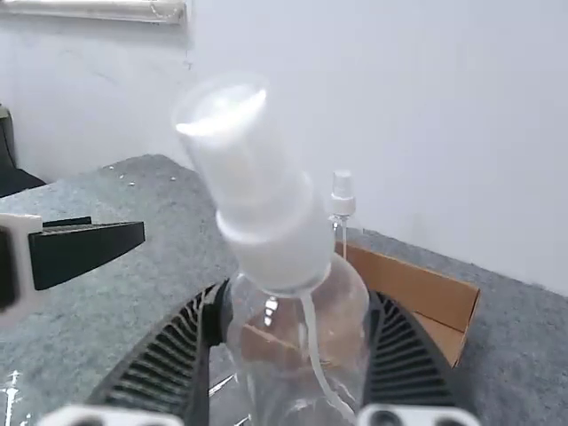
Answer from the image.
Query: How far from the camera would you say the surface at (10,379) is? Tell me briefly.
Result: Close to 12.5 in.
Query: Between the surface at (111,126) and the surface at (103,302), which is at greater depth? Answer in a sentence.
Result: It's the surface at (111,126).
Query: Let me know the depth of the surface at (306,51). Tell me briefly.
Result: Close to 20.5 in.
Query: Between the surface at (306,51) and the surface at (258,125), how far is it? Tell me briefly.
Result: Roughly 19.5 in.
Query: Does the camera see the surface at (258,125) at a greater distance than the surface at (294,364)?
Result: No
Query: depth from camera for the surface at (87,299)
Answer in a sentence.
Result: Its depth is about 16.0 in.
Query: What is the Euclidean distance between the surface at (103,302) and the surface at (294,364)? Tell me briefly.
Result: 14.2 in or so.
